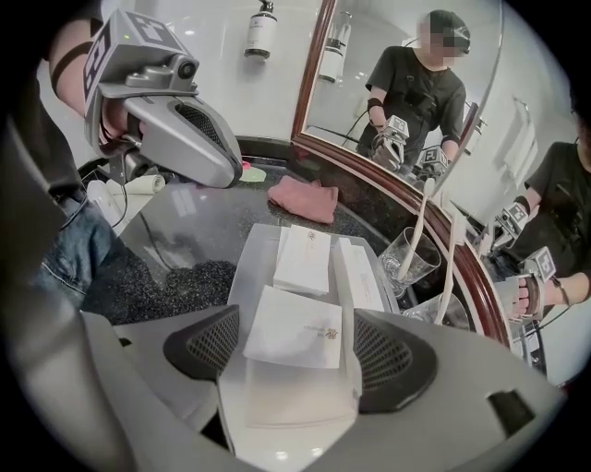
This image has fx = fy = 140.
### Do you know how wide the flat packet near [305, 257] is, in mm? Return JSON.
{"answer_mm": 55}

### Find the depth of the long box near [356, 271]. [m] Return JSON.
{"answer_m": 0.154}

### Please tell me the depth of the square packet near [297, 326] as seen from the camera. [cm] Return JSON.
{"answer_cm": 11.6}

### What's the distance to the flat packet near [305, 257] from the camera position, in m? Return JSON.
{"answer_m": 0.146}

